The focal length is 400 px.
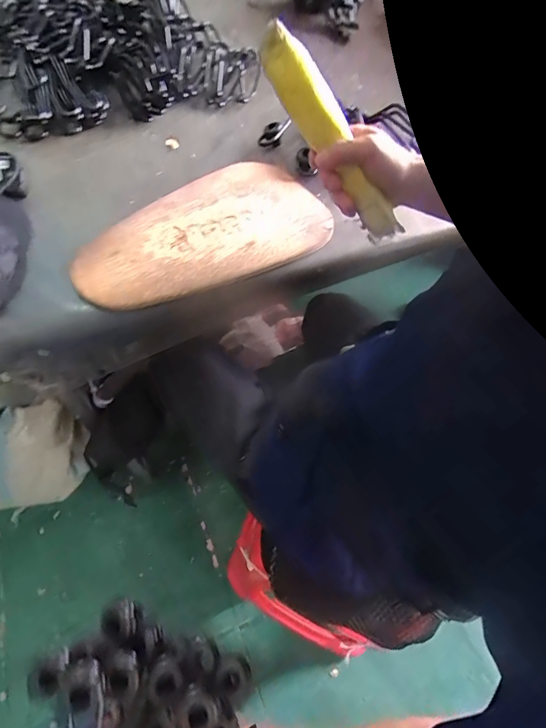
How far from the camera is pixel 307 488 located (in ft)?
1.35

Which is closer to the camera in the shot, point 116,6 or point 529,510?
point 529,510

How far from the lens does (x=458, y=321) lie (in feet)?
1.36

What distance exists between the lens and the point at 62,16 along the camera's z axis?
2.334 ft

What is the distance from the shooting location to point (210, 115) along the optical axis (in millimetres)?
721

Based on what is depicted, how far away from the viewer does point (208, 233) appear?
0.55 meters

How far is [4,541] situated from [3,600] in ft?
0.44

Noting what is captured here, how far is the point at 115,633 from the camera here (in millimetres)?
344

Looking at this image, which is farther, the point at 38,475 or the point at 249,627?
the point at 249,627

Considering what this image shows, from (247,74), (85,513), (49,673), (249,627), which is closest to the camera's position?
(49,673)

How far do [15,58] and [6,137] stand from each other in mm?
141

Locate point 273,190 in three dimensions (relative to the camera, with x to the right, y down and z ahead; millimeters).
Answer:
(0, -266, 607)

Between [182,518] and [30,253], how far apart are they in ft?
2.63

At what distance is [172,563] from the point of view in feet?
3.32

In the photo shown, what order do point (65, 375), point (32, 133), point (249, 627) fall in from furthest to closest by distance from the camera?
point (249, 627), point (32, 133), point (65, 375)

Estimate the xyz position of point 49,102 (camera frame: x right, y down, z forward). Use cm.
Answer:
(-36.2, -42.4, 64.2)

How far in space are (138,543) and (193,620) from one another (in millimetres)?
231

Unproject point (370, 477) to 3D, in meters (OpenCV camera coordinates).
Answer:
(0.097, 0.113, 0.395)

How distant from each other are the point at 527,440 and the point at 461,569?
133mm

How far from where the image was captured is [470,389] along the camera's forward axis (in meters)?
0.40

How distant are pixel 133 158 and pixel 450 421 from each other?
0.62 metres

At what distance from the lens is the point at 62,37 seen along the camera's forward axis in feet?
2.26
